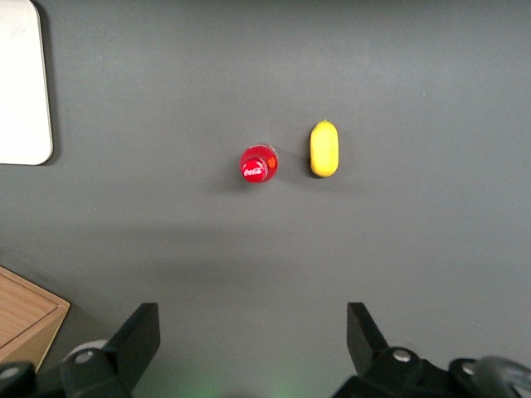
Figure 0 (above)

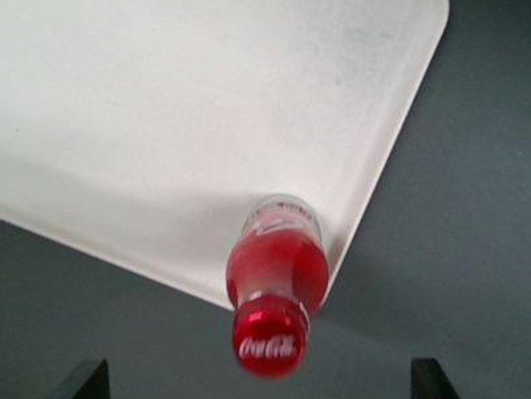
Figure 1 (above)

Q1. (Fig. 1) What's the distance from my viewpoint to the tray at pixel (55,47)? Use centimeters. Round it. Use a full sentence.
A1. The tray at pixel (55,47) lies at roughly 35 cm from the camera.

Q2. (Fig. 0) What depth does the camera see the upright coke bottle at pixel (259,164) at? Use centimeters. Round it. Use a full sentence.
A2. From where the picture was taken, the upright coke bottle at pixel (259,164) is about 36 cm away.

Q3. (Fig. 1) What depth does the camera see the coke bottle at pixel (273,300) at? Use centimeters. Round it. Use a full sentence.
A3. Relative to the camera, the coke bottle at pixel (273,300) sits at a depth of 21 cm.

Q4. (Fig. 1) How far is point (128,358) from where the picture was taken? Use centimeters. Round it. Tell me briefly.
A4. Measured from the camera, point (128,358) is 39 cm away.

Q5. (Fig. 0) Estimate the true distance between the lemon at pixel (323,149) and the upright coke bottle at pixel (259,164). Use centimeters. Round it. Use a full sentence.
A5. Taking depth into account, the lemon at pixel (323,149) and the upright coke bottle at pixel (259,164) are 17 cm apart.

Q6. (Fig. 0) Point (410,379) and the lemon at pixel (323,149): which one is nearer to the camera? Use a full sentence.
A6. When point (410,379) and the lemon at pixel (323,149) are compared by distance to the camera, the closer is point (410,379).

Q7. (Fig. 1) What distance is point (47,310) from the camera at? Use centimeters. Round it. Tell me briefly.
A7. In camera coordinates, point (47,310) has a depth of 38 cm.

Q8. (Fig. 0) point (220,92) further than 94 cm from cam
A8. nope

